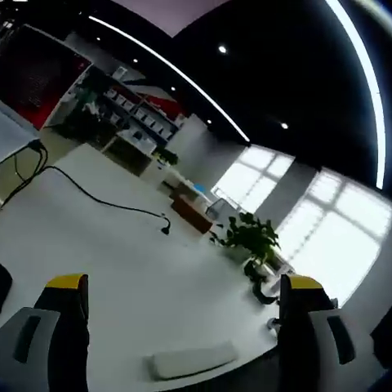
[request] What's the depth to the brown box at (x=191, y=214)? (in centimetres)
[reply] Somewhere near 110.9 centimetres.
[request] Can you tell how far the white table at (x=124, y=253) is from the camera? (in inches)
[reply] Its depth is about 16.2 inches.
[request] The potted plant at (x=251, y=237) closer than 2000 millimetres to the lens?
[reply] yes
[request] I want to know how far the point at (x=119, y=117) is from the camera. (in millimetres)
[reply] 4423 millimetres.
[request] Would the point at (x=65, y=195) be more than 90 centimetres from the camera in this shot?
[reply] no
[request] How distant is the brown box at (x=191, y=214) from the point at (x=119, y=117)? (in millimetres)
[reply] Approximately 4713 millimetres.
